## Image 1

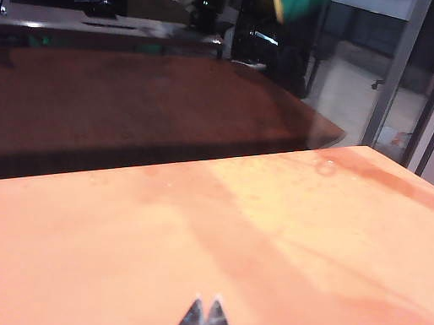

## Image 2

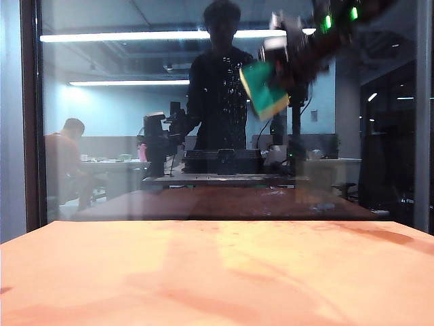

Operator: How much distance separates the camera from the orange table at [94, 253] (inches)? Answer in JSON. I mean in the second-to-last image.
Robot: {"answer_in": 14.8}
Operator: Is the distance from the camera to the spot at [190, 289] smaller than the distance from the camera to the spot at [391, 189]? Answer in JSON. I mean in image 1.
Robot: {"answer": true}
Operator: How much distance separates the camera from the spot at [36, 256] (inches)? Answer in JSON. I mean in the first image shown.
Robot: {"answer_in": 14.3}
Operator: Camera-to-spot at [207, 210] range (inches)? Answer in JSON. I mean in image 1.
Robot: {"answer_in": 18.3}
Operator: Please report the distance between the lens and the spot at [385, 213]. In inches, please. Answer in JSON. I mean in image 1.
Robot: {"answer_in": 20.7}
